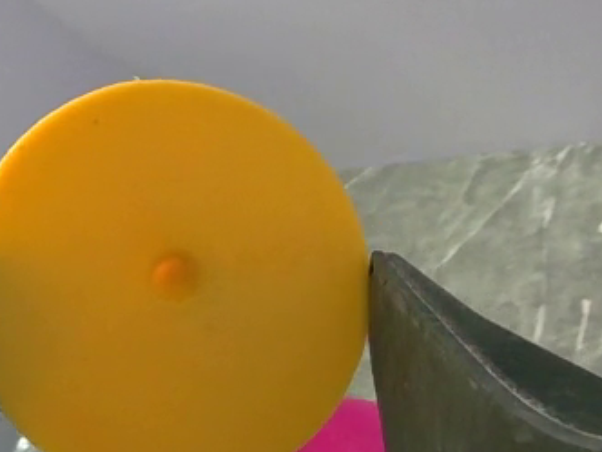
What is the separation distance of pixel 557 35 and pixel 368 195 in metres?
0.349

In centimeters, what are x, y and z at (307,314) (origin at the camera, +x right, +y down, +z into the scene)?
(0.1, 1.6, 14.6)

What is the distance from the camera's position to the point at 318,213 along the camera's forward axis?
0.149 m

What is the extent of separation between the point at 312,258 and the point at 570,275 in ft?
2.017

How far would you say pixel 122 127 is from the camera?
0.461 feet

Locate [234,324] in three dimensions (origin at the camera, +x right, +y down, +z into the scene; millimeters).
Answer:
(-12, 17, 143)

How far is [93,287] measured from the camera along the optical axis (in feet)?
0.449

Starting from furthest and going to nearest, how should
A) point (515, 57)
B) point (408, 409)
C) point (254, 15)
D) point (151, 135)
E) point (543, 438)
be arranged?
point (254, 15) → point (515, 57) → point (151, 135) → point (408, 409) → point (543, 438)

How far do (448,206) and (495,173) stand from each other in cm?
6.0

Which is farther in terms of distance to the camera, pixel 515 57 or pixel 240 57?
pixel 240 57

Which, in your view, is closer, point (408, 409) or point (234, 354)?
point (408, 409)

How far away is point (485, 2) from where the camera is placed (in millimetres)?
656

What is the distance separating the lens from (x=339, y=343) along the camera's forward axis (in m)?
0.147

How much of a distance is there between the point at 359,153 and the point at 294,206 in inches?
32.93

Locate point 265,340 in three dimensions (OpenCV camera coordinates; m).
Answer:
(-0.007, 0.020, 0.144)

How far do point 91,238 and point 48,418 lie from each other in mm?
31

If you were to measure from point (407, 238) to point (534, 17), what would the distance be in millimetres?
305

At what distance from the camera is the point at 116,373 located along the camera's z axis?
136 millimetres

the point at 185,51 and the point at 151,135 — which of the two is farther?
the point at 185,51

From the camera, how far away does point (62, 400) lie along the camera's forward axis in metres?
0.134

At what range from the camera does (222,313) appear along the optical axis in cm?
14.3

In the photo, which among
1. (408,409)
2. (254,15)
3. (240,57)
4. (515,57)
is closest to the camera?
(408,409)

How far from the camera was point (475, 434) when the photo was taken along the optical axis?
92 millimetres
